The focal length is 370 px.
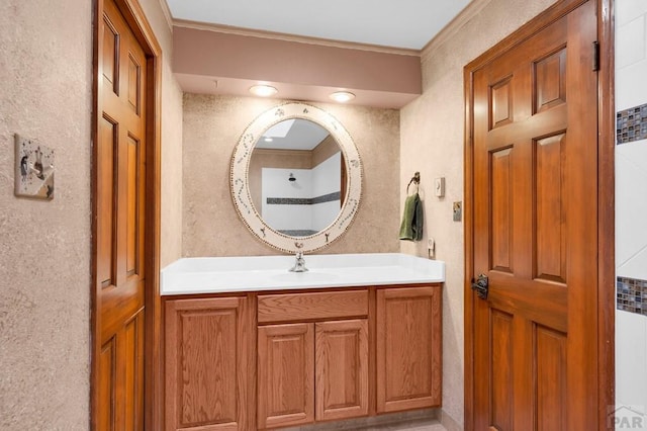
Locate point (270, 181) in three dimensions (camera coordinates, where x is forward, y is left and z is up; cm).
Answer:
(262, 38, 24)

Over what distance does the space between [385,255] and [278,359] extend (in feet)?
3.78

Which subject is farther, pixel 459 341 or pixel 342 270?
pixel 342 270

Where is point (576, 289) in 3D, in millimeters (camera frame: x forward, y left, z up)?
(1341, -920, -270)

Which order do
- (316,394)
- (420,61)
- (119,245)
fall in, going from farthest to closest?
(420,61) → (316,394) → (119,245)

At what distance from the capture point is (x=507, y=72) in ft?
5.63

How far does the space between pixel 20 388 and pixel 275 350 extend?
1.40 meters

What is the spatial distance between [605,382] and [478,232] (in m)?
0.84

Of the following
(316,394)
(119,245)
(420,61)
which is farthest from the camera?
(420,61)

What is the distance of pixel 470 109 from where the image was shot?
1975mm

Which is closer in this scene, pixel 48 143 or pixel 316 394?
pixel 48 143

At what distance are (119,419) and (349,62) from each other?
2.25m

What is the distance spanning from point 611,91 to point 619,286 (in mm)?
638

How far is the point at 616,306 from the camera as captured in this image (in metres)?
1.20

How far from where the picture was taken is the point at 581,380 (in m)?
1.33

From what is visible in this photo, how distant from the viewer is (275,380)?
6.69 feet

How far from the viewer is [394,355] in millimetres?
2207

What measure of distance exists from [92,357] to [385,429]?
1.81 m

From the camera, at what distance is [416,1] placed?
1934 millimetres

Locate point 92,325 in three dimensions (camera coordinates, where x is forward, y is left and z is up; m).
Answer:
(1.06, 0.66, -0.32)

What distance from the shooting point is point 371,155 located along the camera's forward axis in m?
2.80

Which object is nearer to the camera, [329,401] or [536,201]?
[536,201]

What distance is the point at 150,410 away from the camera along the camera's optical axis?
1799 millimetres
